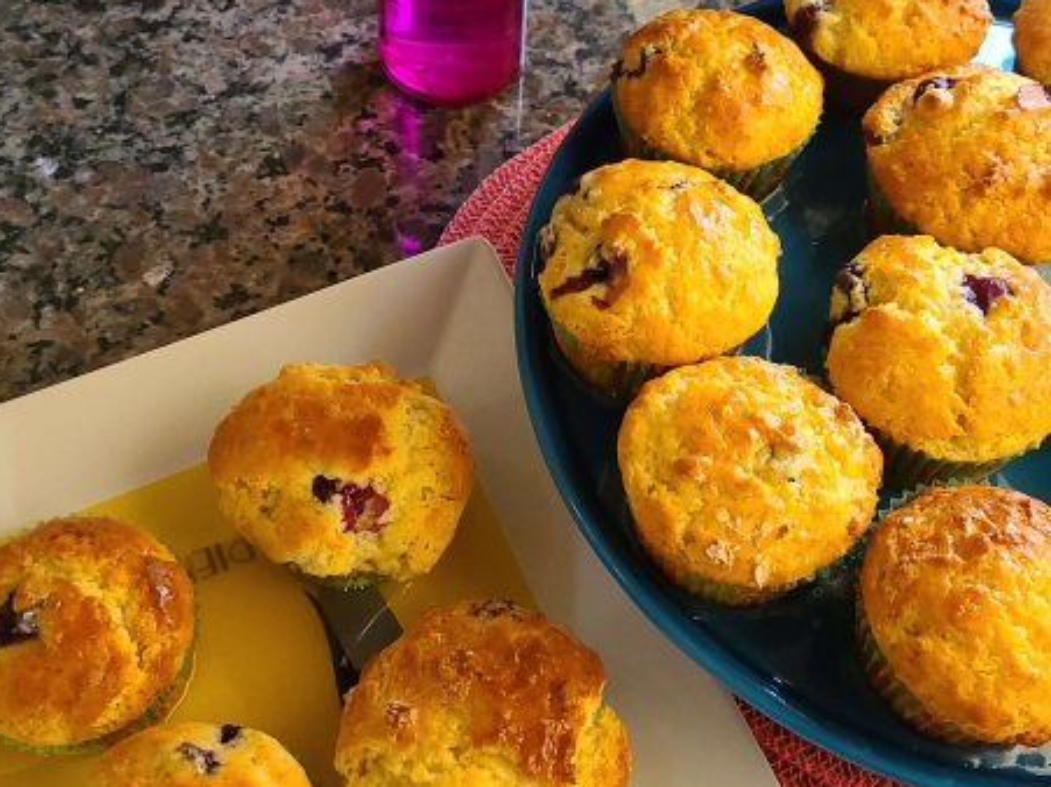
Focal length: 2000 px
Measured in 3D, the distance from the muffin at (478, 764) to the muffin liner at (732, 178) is 19.7 cm.
